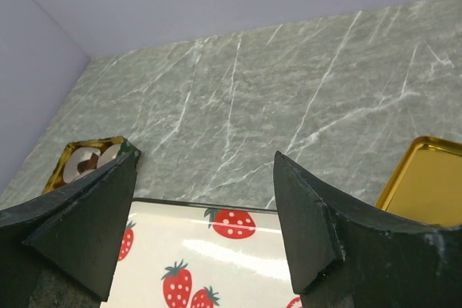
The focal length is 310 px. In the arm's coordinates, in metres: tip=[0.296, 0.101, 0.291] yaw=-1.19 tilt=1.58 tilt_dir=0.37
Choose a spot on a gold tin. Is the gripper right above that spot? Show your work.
Gold tin: at (422, 191)
Spot straight below the gripper: (330, 287)
Error right in the image: about 0.122 m
Error up in the image: about 0.085 m
Image right, in the arm's axes = (cos(yaw), sin(yaw)) = (cos(-1.19), sin(-1.19)) = (0.372, -0.928)
Image up, in the arm's axes = (-sin(yaw), cos(yaw)) = (0.928, 0.372)
Move = error right * image right + error up * image up = 0.122 * (0.372, -0.928) + 0.085 * (0.928, 0.372) = (0.124, -0.082) m
New position = tip + move = (0.296, 0.101) + (0.124, -0.082) = (0.420, 0.019) m
Length of the move = sqrt(0.124^2 + (-0.082)^2) = 0.149 m
Lined up (within 0.02 m)? 0.149 >= 0.02, so no
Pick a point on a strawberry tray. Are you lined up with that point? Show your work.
Strawberry tray: at (193, 259)
Spot straight below the gripper: (330, 287)
Error right in the image: about -0.173 m
Error up in the image: about 0.052 m
Image right, in the arm's axes = (cos(yaw), sin(yaw)) = (cos(-1.19), sin(-1.19)) = (0.372, -0.928)
Image up, in the arm's axes = (-sin(yaw), cos(yaw)) = (0.928, 0.372)
Move = error right * image right + error up * image up = -0.173 * (0.372, -0.928) + 0.052 * (0.928, 0.372) = (-0.016, 0.180) m
New position = tip + move = (0.296, 0.101) + (-0.016, 0.180) = (0.280, 0.281) m
Length of the move = sqrt((-0.016)^2 + 0.180^2) = 0.181 m
Lined up (within 0.02 m)? 0.181 >= 0.02, so no
